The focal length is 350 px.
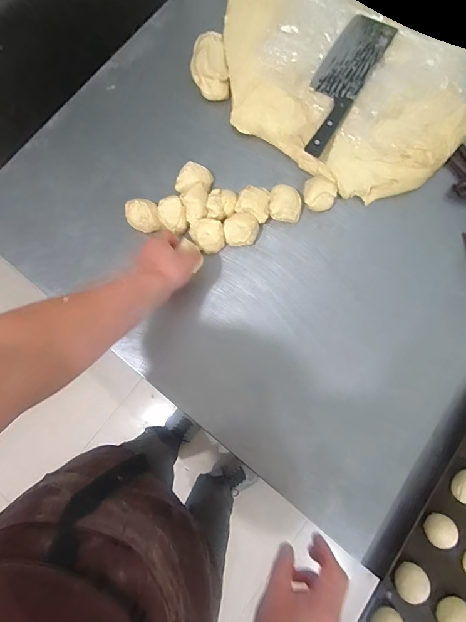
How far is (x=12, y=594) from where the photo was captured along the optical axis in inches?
9.37

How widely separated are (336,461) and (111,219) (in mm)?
565

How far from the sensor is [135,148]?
665 mm

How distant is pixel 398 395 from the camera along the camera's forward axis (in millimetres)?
564

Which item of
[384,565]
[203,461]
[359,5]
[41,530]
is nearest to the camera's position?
[41,530]

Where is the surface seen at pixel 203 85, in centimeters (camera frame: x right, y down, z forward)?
(-5.5, -42.7, 66.6)

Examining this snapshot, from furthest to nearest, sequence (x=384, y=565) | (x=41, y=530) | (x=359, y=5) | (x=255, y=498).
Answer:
(x=255, y=498) > (x=359, y=5) > (x=384, y=565) > (x=41, y=530)

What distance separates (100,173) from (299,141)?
368 mm

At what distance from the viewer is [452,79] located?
0.587 metres

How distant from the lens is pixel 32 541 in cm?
37.5

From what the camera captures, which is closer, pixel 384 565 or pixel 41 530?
pixel 41 530

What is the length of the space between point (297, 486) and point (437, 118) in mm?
641

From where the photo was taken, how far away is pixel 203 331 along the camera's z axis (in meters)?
0.618

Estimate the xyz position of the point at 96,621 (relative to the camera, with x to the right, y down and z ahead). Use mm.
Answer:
(-107, 244, 276)

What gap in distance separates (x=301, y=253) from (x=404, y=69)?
347 mm

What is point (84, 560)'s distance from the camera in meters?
0.362

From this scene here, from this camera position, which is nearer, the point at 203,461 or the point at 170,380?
the point at 170,380

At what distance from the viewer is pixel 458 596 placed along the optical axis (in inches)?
19.85

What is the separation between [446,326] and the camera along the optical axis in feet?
1.911

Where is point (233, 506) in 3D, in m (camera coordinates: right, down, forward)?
(0.003, 0.624, 1.125)

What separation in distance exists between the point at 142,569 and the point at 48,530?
11.4 cm

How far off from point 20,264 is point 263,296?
430mm
